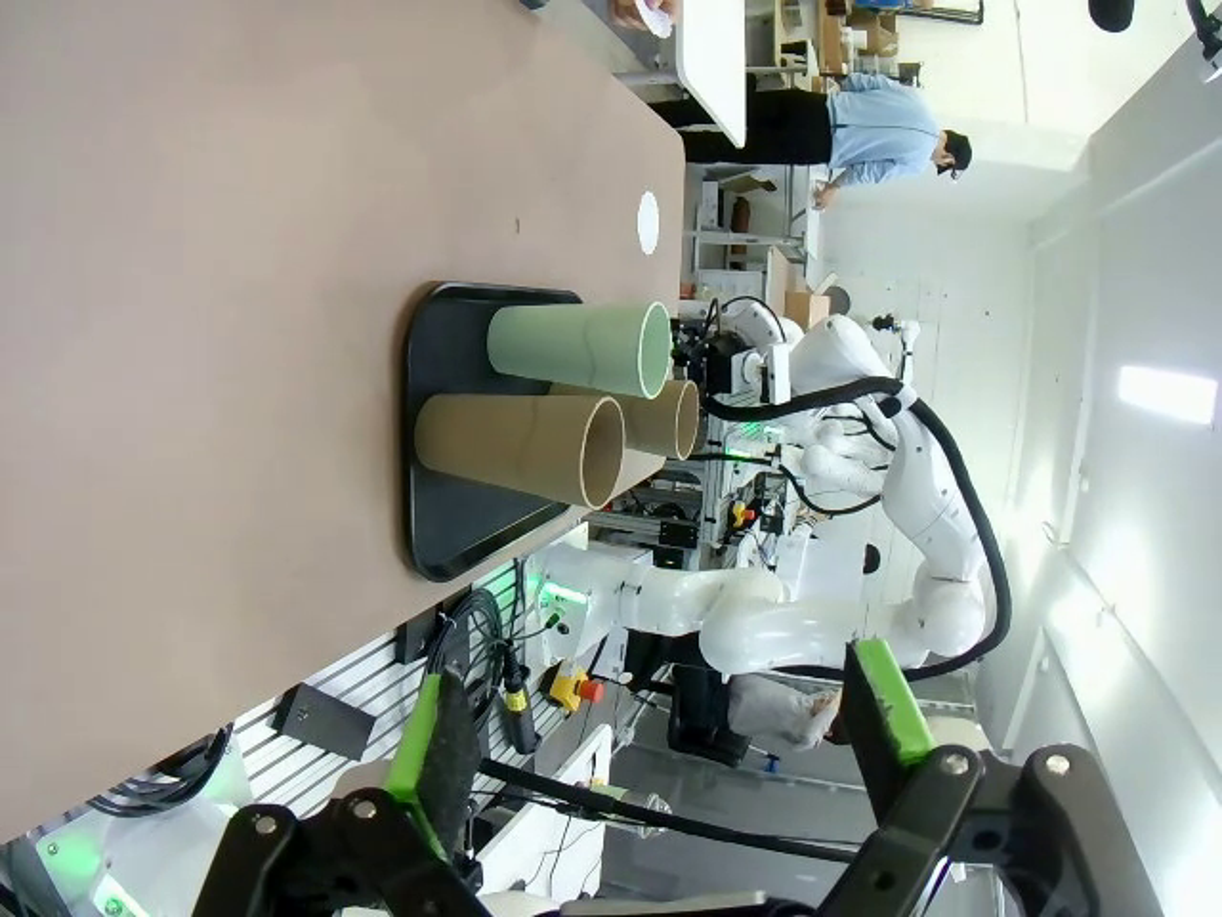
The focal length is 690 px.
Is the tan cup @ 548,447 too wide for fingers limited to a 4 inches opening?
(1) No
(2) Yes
1
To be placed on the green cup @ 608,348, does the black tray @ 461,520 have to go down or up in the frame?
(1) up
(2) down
1
